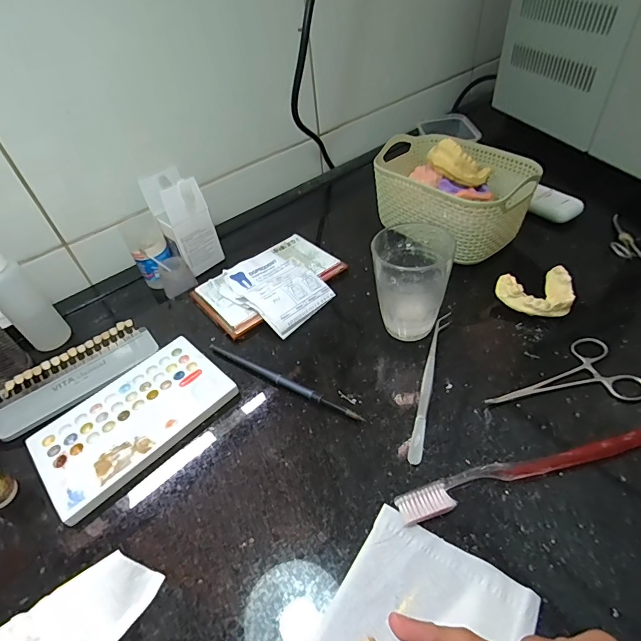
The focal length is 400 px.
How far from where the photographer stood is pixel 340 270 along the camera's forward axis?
45.6 centimetres

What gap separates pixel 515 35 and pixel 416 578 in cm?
76.9

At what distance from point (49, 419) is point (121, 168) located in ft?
1.373

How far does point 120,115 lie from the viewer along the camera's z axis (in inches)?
22.97

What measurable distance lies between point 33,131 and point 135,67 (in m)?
0.162

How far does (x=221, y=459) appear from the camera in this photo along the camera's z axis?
317mm

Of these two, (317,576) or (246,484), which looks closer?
(317,576)

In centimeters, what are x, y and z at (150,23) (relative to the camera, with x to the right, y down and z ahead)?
(-22.4, -39.1, 53.2)

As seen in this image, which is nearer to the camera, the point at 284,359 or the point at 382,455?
the point at 382,455

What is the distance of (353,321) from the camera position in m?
0.404

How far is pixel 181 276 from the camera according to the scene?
1.582ft

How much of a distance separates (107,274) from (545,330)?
52.9cm

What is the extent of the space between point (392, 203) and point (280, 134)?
0.247 metres

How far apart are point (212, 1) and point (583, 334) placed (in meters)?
0.587

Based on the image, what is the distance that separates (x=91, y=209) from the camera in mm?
621

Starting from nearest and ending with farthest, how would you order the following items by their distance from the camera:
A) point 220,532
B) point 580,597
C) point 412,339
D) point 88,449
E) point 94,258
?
point 580,597, point 220,532, point 88,449, point 412,339, point 94,258

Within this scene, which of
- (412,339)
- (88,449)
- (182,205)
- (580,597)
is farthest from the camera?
(182,205)

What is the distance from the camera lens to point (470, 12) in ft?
2.413

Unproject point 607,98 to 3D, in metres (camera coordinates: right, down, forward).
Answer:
(0.385, -0.297, 0.541)

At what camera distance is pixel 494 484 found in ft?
0.923

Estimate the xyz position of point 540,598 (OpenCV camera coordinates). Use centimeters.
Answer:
(12.7, 16.1, 23.4)

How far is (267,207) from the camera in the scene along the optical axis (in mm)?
635
